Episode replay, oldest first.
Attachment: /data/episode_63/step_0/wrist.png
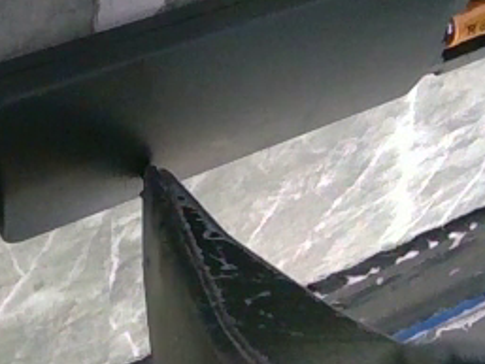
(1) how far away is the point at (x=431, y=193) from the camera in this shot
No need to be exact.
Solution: 10 inches.
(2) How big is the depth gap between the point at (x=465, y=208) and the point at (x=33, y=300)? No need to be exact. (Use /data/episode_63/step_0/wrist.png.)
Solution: 4 inches.
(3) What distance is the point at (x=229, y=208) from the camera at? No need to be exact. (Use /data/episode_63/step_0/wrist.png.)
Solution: 8 inches.
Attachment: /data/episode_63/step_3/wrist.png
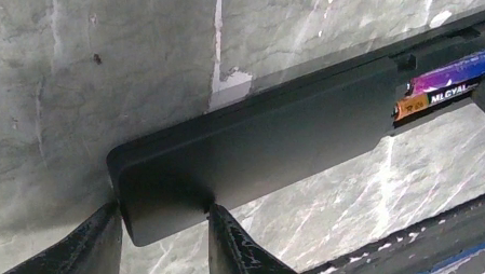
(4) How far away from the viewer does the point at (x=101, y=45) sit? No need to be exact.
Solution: 4 inches.
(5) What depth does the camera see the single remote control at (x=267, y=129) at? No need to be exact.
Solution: 6 inches.
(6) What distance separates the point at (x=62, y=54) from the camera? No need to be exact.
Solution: 4 inches.
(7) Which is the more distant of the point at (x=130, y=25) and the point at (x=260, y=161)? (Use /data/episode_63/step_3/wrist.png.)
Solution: The point at (x=260, y=161).
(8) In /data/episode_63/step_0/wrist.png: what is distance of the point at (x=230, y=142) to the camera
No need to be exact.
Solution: 6 inches.
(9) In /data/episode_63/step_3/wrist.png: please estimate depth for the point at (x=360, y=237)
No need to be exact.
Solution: 10 inches.
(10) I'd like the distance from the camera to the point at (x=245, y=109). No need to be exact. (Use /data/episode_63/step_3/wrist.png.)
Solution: 5 inches.
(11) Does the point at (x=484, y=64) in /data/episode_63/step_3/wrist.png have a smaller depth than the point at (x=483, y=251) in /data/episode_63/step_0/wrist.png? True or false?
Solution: True.
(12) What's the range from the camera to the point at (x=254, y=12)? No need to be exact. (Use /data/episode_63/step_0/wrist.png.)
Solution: 6 inches.
